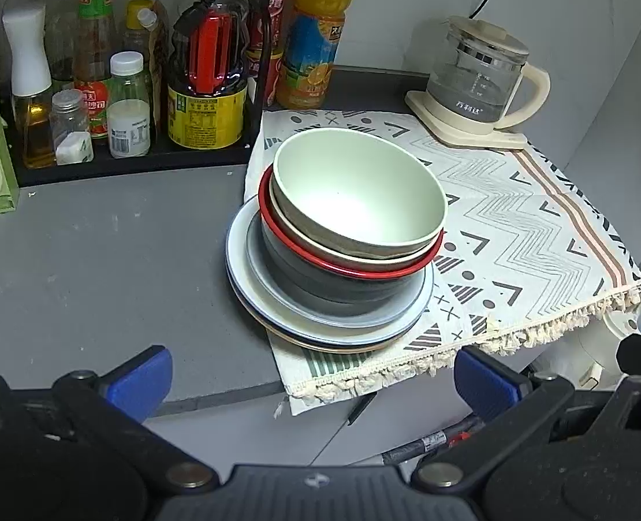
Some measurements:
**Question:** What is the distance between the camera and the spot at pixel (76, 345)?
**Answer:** Close to 33.9 centimetres.

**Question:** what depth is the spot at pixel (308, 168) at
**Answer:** Somewhere near 39.4 centimetres.

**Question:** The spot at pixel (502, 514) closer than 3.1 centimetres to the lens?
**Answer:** no

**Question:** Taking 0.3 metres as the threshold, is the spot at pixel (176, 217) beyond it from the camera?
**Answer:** yes

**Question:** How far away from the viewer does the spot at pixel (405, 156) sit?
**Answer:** I'd estimate 40.3 centimetres.

